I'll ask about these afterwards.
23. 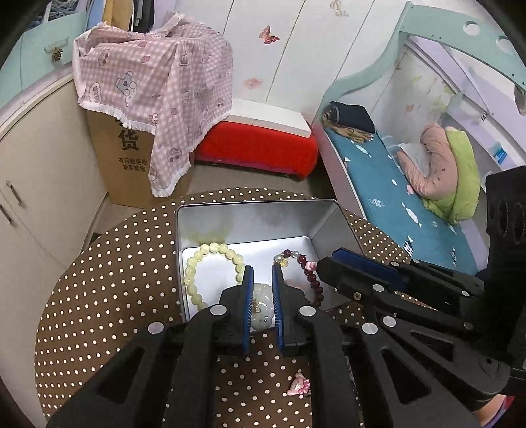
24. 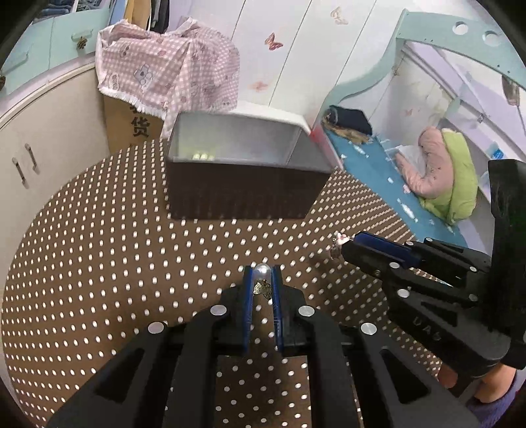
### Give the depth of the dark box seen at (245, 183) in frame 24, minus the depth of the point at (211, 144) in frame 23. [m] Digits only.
-0.963

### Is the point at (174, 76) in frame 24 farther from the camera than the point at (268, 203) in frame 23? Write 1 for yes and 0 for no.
1

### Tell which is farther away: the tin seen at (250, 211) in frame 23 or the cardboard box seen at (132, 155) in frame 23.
cardboard box

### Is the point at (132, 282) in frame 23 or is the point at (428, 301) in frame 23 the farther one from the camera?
point at (132, 282) in frame 23

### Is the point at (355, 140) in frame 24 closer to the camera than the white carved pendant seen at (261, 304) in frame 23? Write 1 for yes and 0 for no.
0

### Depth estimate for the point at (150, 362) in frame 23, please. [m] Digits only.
0.047

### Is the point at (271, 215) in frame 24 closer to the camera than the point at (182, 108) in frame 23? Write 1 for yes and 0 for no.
1

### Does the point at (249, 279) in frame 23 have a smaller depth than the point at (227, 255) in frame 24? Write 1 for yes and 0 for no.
1

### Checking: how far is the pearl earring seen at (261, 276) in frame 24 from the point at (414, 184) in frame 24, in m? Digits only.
1.403

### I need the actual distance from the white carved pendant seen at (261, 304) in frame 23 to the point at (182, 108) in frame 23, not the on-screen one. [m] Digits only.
0.657

